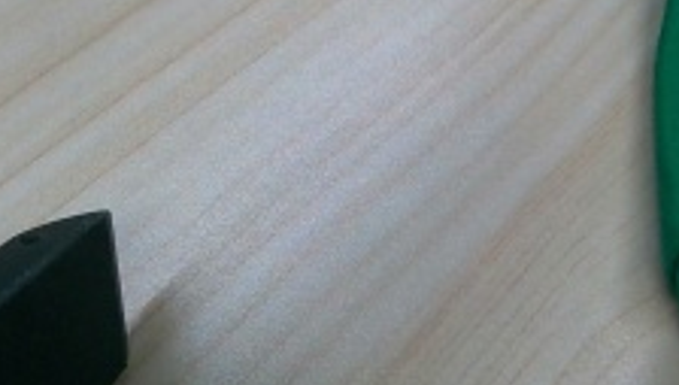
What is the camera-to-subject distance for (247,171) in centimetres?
11.2

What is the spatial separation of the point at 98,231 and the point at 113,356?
0.64 inches

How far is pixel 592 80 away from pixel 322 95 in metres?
0.049

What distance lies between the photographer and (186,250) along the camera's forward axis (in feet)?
0.348

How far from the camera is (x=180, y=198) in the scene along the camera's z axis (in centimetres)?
11.0

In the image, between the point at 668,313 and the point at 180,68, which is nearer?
the point at 668,313

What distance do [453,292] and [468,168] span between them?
0.87 inches

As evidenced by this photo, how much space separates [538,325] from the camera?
97mm

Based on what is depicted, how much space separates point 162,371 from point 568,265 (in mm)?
63

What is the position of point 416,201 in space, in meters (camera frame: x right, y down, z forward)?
(0.013, 0.001, 0.108)

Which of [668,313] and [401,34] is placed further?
[401,34]

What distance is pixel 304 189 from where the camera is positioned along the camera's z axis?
110 millimetres

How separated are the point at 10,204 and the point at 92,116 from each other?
2.0 centimetres

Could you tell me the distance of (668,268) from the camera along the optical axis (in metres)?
0.100

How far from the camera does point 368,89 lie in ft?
0.389

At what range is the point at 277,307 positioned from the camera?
0.101 meters

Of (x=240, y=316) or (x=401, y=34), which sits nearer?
(x=240, y=316)

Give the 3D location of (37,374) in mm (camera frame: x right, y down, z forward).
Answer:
(-30, 18, 69)

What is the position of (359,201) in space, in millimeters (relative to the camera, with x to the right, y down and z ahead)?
(3, 1, 108)

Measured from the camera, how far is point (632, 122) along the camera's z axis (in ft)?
0.369
